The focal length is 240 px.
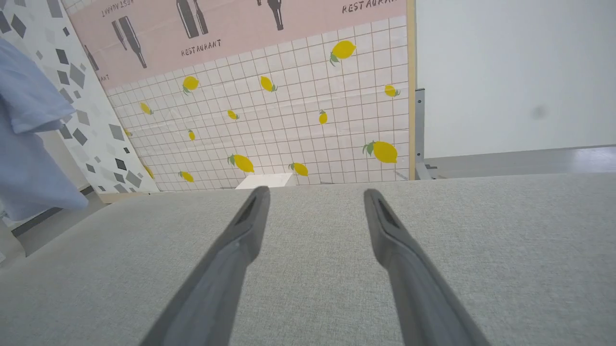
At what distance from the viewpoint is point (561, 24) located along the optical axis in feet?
2.292

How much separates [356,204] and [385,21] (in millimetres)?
607

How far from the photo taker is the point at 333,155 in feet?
3.014

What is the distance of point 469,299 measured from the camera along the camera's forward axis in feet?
0.596

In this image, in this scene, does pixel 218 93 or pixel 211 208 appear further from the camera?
pixel 218 93

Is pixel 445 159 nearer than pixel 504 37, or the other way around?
pixel 504 37

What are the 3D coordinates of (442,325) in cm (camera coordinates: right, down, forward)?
(3.0, 3.5, 5.3)

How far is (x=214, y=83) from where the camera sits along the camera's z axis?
2.945 ft

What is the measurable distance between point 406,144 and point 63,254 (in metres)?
0.908

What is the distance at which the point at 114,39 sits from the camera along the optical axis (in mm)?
905

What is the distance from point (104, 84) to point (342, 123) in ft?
3.512

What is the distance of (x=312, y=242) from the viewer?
0.278 m

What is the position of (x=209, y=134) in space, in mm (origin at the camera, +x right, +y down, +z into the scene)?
(-424, -159, 1021)

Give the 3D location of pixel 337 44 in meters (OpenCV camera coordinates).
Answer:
(0.091, -0.396, 0.735)

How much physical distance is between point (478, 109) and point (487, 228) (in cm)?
83.2

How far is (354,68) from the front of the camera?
754 mm

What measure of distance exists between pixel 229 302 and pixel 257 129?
3.032 ft

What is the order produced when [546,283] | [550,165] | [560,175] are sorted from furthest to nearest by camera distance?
[550,165]
[560,175]
[546,283]

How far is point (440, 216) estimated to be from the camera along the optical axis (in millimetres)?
277

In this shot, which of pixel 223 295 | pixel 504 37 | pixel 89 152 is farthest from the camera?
pixel 89 152

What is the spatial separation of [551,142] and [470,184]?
0.879m

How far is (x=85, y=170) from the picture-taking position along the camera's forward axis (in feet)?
4.535

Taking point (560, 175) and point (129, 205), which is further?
point (129, 205)
